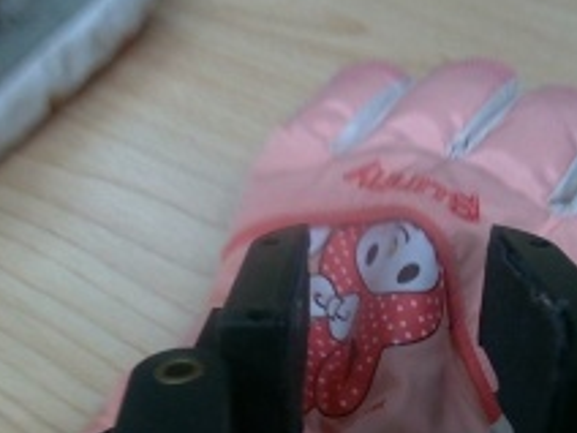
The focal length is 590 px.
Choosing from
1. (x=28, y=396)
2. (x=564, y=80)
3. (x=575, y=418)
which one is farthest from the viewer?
(x=564, y=80)

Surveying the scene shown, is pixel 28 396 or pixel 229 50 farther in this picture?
pixel 229 50

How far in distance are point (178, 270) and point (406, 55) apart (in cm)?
11.3

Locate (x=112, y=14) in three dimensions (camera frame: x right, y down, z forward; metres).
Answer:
(-0.052, -0.061, 0.187)

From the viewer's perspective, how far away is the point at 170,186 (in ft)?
0.61

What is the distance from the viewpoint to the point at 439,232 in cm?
13.4

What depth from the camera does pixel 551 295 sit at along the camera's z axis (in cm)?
7.5

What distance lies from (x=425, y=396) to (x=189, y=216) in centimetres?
9.5

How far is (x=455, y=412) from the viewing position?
11.3 cm

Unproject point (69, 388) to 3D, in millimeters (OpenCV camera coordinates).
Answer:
(-56, 44, 154)

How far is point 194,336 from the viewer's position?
160 millimetres

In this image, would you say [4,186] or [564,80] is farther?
[564,80]

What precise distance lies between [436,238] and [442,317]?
0.065 ft

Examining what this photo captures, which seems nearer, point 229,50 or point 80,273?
point 80,273

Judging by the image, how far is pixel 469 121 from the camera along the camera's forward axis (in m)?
0.17

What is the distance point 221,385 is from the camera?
0.220 feet

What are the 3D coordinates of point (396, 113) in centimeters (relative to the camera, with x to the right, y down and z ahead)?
(3.2, -3.0, 17.3)

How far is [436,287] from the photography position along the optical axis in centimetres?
12.4

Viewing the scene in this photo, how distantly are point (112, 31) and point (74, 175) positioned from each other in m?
0.05

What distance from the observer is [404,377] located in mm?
113

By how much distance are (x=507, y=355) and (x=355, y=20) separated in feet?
0.54

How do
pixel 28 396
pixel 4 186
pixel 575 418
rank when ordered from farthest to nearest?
pixel 4 186 → pixel 28 396 → pixel 575 418

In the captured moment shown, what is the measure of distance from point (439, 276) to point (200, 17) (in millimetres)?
143
